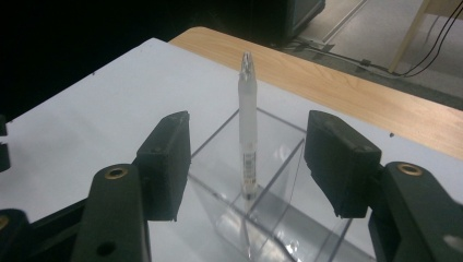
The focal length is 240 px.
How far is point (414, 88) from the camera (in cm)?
122.5
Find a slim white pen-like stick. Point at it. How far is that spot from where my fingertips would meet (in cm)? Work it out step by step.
Where the fingertips would meet: at (249, 144), depth ≈ 11.2 cm
Slim white pen-like stick: at (248, 83), depth ≈ 13.9 cm
Ahead = object depth - fingertip depth = 13.9 - 11.2 = 2.7 cm
Right of the fingertips ≈ 0.1 cm
Down from the fingertips ≈ -3.4 cm
Distance = sqrt(ahead^2 + right^2 + down^2) = sqrt(2.7^2 + 0.1^2 + (-3.4)^2) = 4.3 cm
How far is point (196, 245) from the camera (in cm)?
19.8
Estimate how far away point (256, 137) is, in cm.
15.3
